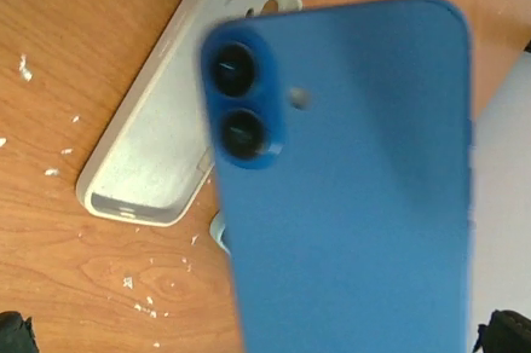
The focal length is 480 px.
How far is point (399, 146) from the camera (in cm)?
11.3
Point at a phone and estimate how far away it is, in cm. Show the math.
Location: (351, 214)
Endpoints: (225, 226), (471, 226)
Size in the image = 471 - 225 = 246 px
Physical size ≈ 6.8 cm
Depth = focal length × physical size / size in the image = 480 × 6.8 / 246 = 13.3 cm
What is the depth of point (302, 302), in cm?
14.3
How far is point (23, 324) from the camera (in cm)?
9.2
